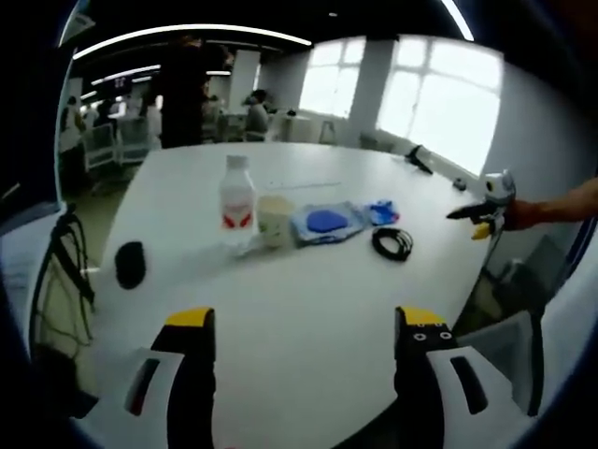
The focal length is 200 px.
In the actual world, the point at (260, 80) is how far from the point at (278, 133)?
4.08 m
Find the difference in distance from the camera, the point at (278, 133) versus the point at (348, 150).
2.08 m
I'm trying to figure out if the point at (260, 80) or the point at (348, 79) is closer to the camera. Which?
the point at (348, 79)
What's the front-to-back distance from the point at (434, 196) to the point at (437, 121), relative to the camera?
1.01 m
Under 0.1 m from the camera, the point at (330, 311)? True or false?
false
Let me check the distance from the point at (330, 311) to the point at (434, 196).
0.94 m
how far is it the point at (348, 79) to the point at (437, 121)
1.93 m
